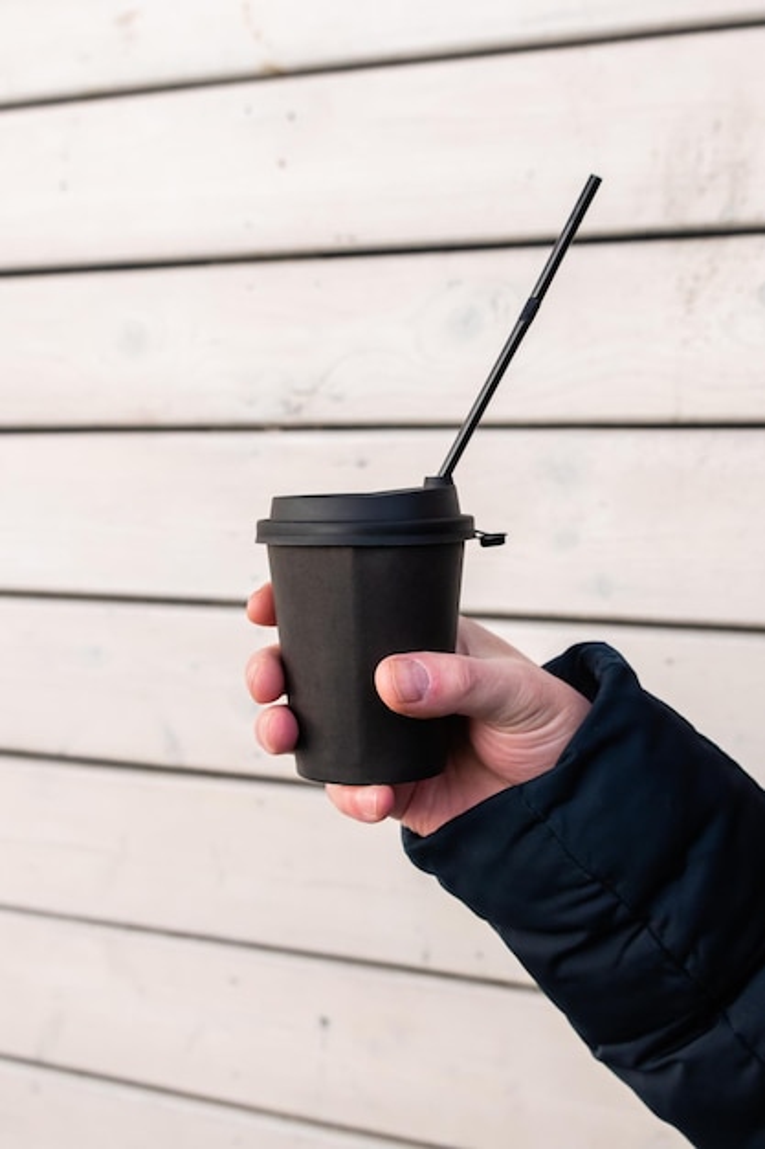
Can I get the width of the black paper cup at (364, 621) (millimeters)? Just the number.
65
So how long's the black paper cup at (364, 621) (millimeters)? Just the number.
108
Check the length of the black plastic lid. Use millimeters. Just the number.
76
